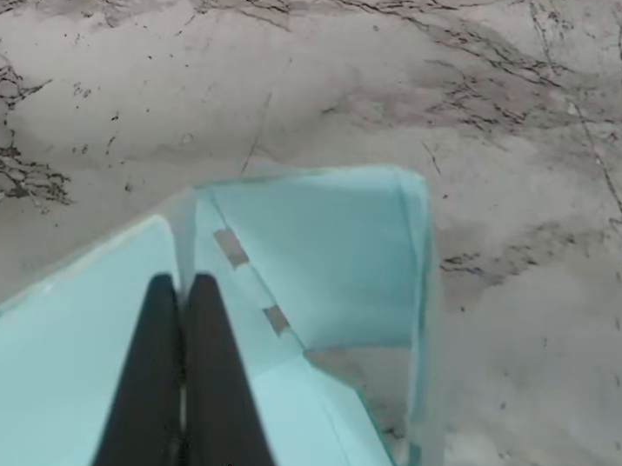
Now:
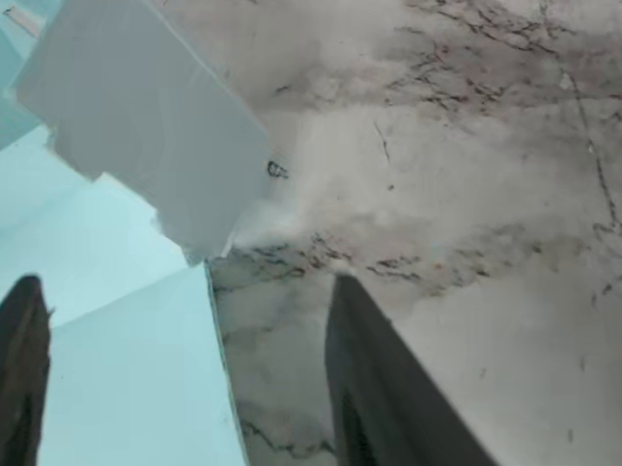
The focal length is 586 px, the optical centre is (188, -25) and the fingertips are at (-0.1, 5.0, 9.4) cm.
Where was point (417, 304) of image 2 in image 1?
[483, 292]
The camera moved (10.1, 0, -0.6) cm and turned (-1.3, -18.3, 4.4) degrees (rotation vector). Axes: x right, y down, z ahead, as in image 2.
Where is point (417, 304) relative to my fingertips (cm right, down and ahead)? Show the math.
Match in image 1: (483, 292)
Lens distortion: small
Without the rotation = (483, 292) rotated by (1.3, 18.3, -4.4) degrees = (800, 320)
Parallax in x = 800 - 417 = 383 px
Pixels from centre = 800 - 188 = 612 px
Depth = (focal length * move right - pixels from centre * move ahead) / parallax = (586 * 10.1 - 612 * (-0.6)) / 383 = (5918.6 - (-367.2)) / 383 = 6285.8 / 383 = 16.4 cm
Right of the camera ≈ 6.4 cm
Down from the camera ≈ 8.7 cm
Offset = (right, down, depth) - fingertips = (6.4, 8.7, 16.4) - (-0.1, 5.0, 9.4) = (6.5, 3.7, 7.0) cm
Is that point where the fingertips would close? no
